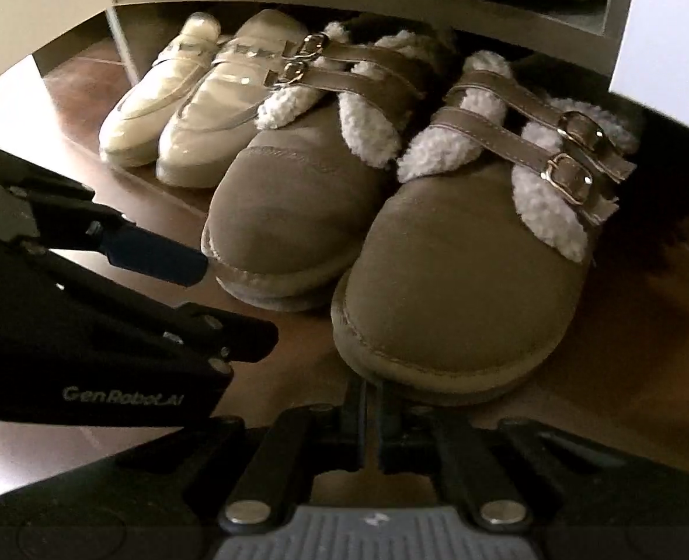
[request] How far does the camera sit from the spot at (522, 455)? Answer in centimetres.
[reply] 7.2 centimetres
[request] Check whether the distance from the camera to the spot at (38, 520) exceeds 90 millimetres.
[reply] nope
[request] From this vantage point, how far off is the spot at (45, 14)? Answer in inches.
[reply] 9.5 inches
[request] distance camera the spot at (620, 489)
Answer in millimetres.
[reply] 53 millimetres
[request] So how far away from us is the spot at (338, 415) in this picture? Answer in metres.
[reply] 0.101 metres
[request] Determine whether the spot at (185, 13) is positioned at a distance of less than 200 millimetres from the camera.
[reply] nope
